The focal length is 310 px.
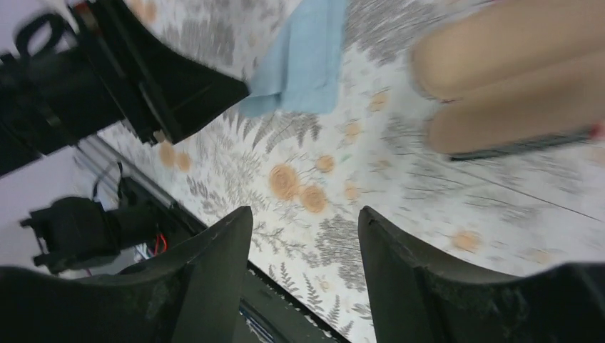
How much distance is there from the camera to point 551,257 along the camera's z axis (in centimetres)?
21.3

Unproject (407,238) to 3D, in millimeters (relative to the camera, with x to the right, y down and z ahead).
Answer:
(33, 21, 101)

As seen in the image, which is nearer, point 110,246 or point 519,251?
point 519,251

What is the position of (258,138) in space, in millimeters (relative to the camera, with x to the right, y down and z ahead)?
(-53, -42, 350)

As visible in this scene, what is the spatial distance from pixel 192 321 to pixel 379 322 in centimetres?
6.5

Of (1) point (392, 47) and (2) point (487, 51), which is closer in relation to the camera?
(2) point (487, 51)

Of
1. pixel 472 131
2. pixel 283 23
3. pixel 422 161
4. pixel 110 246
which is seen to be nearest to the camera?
pixel 472 131

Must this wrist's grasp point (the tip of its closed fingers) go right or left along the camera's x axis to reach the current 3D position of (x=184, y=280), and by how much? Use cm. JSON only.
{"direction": "left", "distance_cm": 2.7}

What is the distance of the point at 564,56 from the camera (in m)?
0.198

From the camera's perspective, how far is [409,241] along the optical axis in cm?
9.8

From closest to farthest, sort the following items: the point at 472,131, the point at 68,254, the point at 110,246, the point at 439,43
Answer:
the point at 472,131, the point at 439,43, the point at 68,254, the point at 110,246

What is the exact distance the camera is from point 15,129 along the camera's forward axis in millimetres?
181

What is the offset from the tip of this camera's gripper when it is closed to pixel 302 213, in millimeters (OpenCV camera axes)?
(-2, 22, 177)

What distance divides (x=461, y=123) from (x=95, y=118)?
24.7cm

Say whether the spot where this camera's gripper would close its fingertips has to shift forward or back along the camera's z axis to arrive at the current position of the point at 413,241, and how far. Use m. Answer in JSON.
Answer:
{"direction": "back", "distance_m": 0.051}

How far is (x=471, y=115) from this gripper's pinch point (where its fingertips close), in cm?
14.0

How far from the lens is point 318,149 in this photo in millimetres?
308

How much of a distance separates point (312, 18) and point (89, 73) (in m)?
0.196

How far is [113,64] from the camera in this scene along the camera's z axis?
19.1 cm

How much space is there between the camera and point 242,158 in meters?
0.366

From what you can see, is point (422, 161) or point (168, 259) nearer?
point (168, 259)

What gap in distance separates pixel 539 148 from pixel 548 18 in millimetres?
96

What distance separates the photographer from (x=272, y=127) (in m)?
0.337

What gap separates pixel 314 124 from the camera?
0.308 m

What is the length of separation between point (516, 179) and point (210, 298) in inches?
8.86

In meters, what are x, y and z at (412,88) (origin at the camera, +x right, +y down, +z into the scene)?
(0.088, -0.071, 0.253)

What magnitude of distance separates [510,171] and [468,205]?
38 millimetres
